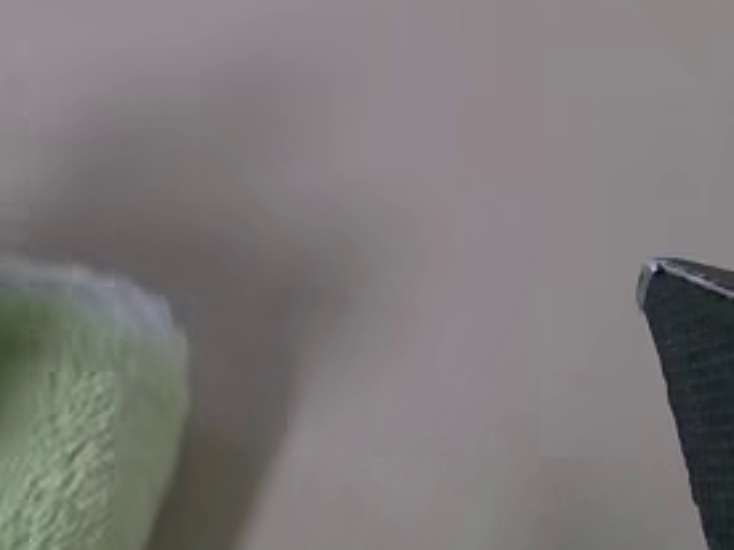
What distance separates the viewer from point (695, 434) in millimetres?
99

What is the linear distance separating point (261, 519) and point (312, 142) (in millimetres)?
95

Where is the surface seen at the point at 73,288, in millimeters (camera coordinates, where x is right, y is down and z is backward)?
(-53, 2, -183)

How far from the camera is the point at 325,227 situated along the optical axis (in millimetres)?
212

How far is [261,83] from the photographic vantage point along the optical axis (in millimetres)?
252

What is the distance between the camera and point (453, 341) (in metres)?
0.19

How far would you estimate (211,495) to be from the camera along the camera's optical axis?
0.17 metres

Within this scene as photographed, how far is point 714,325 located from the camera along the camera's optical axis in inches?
3.77

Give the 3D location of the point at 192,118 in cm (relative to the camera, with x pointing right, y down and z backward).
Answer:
(-4.1, -3.7, -24.6)

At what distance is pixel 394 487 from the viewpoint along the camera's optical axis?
17.0 centimetres

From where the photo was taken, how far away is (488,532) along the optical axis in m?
0.16

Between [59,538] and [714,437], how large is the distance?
0.10 meters

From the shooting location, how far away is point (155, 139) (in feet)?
0.79

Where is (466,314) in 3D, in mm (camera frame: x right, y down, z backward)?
(17, 7, -192)
